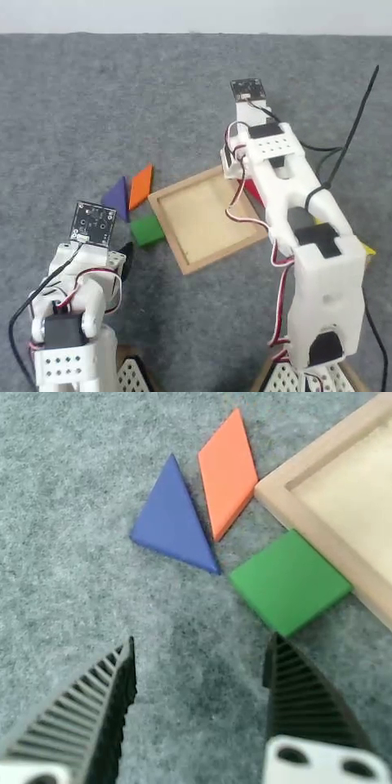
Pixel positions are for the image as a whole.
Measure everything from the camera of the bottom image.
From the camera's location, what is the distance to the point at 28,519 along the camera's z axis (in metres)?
0.196

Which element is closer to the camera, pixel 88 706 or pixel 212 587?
pixel 88 706

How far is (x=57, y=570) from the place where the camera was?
0.602ft

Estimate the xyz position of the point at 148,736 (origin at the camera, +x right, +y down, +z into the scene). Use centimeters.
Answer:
(-1.9, 6.1, 15.0)

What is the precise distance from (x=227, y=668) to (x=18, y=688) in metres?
0.096

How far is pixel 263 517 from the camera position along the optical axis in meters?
0.178

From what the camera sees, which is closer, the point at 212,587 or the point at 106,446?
the point at 212,587

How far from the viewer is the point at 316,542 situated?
16.0 cm

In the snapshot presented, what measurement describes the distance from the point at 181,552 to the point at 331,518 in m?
0.068

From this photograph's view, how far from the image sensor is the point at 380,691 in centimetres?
14.7

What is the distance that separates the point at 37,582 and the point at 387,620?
158 mm

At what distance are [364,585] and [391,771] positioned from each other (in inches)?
2.70

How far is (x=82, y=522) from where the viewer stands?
0.191m

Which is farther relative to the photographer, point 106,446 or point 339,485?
point 106,446

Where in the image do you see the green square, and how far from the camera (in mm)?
[289, 582], 155 mm

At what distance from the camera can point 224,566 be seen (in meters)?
0.172

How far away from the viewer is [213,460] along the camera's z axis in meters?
0.180

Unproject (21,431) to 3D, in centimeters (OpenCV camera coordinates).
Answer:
(-10.5, -9.5, 21.8)
